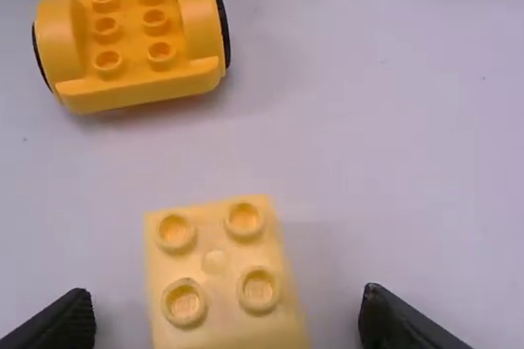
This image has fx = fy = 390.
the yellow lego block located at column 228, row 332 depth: 7.9 centimeters
